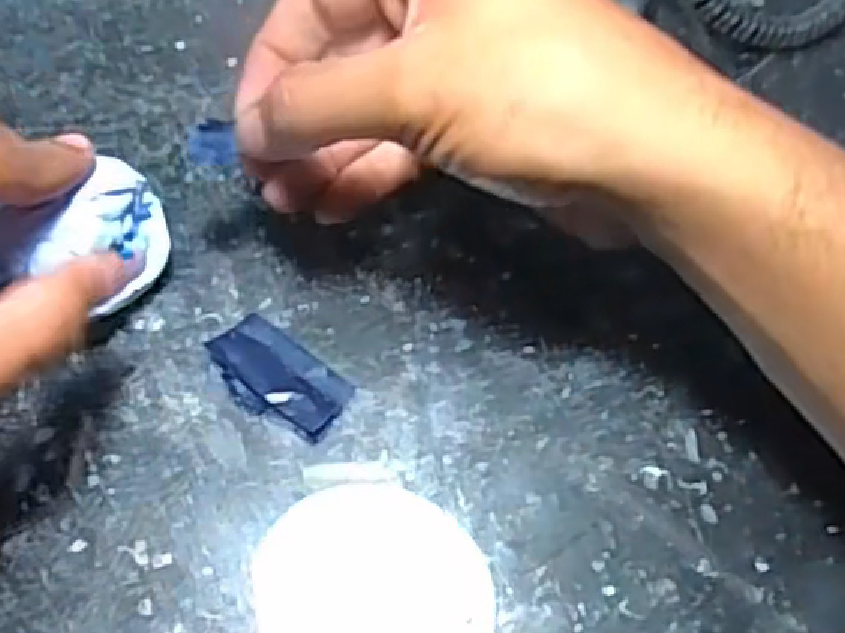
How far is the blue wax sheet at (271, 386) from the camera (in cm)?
29.2
